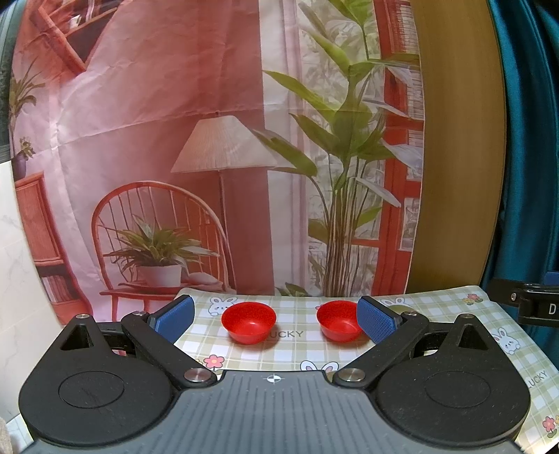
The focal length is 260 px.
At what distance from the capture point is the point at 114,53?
0.446 meters

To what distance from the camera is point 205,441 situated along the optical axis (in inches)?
1.47

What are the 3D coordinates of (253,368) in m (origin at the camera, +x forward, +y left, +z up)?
(0.471, 0.044, -0.267)

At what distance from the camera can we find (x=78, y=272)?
2.259ft

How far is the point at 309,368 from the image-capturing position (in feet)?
1.540

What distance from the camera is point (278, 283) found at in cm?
75.2

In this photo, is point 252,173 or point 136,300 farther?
point 136,300

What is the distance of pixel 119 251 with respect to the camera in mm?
681

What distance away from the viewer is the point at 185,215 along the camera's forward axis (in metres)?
0.642

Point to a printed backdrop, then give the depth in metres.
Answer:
(175, 157), 0.570 metres

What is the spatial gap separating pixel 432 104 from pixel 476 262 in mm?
518

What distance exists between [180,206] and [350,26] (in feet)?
2.029

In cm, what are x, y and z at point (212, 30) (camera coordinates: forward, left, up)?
(45.1, 14.5, 46.3)

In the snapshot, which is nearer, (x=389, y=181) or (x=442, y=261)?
(x=389, y=181)

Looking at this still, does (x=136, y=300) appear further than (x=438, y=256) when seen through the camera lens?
Yes

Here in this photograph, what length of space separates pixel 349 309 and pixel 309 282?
179mm

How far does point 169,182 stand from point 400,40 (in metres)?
0.681

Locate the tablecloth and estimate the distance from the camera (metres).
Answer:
(290, 352), 0.514 metres

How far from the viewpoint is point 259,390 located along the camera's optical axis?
2.16 inches
